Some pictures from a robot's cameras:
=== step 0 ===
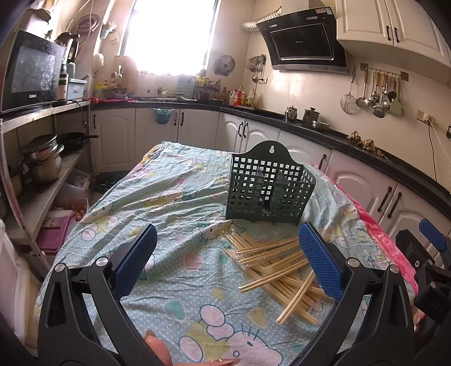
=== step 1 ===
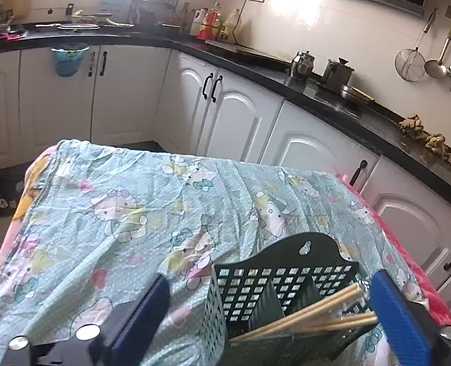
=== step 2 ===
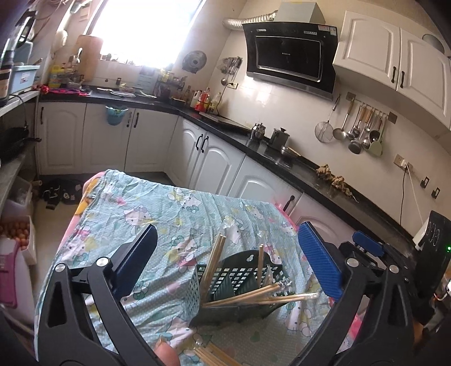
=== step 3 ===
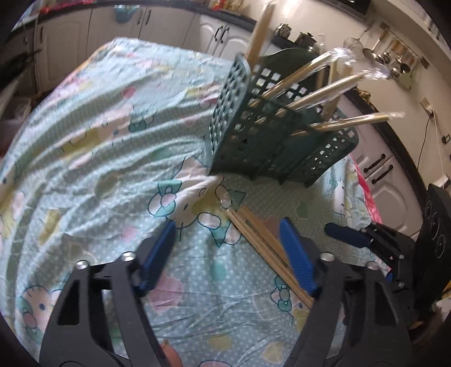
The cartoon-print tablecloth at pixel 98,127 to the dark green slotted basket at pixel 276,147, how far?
21.0cm
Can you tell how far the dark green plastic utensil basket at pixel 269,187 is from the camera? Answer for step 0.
33.9cm
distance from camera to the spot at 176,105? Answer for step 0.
141.9cm
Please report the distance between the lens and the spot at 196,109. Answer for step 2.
168.7cm
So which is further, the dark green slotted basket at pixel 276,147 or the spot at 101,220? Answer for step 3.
The dark green slotted basket at pixel 276,147
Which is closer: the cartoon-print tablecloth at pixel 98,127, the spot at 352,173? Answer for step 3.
The cartoon-print tablecloth at pixel 98,127
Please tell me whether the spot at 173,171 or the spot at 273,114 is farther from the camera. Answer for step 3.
The spot at 173,171
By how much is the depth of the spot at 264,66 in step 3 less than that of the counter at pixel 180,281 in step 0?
4.5cm
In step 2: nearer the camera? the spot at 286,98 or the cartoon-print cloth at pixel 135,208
The cartoon-print cloth at pixel 135,208
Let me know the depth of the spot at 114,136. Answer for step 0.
125.2cm
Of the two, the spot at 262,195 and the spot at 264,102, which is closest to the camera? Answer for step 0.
The spot at 262,195
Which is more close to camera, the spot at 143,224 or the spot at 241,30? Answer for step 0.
The spot at 143,224
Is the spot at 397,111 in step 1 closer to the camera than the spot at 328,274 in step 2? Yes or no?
No
